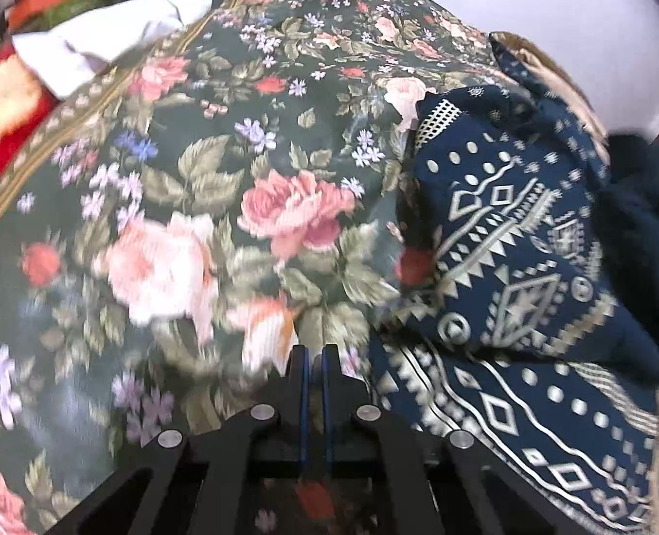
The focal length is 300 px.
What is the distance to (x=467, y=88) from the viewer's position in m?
0.183

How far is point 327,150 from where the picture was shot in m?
0.183

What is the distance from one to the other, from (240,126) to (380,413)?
174 millimetres

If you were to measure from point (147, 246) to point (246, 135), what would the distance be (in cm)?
9.5

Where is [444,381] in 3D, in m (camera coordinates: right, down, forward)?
(0.054, 0.052, 0.125)

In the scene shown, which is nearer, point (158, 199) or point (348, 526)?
point (348, 526)

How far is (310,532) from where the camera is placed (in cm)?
9.4

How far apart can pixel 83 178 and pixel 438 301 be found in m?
0.179

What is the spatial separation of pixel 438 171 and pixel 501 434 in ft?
0.473

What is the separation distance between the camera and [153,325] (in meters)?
0.099

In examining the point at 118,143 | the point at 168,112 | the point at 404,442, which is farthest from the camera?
the point at 168,112

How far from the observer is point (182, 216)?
0.420 ft

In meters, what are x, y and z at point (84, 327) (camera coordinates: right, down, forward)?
(-0.089, 0.021, 0.080)

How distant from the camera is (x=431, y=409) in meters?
0.118

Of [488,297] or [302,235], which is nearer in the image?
[488,297]

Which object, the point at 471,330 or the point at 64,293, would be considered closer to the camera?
the point at 64,293

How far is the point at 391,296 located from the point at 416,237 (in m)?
0.041

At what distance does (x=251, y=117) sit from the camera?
17.4cm

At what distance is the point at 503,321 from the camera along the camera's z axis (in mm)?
115

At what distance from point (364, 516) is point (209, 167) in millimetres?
189

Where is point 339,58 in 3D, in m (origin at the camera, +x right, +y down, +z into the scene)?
(0.011, -0.185, 0.216)

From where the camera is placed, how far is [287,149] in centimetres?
17.5

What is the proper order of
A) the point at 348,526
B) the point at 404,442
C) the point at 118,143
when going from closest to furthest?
1. the point at 404,442
2. the point at 348,526
3. the point at 118,143
